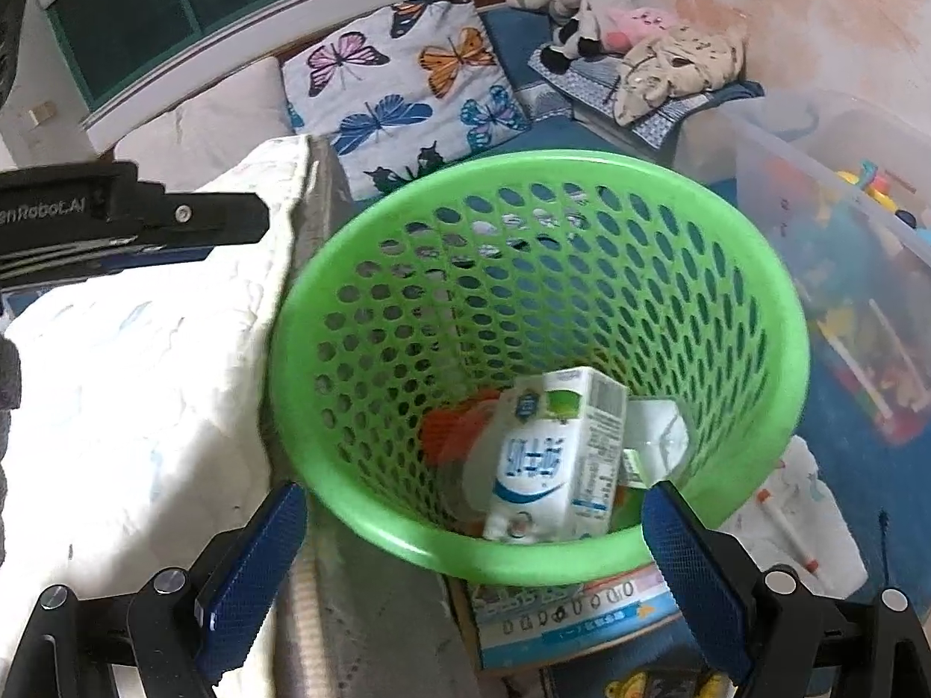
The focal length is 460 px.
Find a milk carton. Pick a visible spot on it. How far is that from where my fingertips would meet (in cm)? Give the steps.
Where the fingertips would meet: pixel (478, 486), depth ≈ 12.9 cm
Milk carton: pixel (564, 422), depth ≈ 25.1 cm
Ahead = object depth - fingertip depth = 25.1 - 12.9 = 12.2 cm
Right of the fingertips ≈ 4.9 cm
Down from the fingertips ≈ -0.2 cm
Straight-line distance = √(ahead² + right² + down²) = √(12.2² + 4.9² + (-0.2)²) = 13.1 cm
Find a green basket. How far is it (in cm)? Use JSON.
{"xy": [493, 270], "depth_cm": 35.1}
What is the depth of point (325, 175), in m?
0.437
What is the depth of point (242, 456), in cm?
18.7
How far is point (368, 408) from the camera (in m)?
0.280
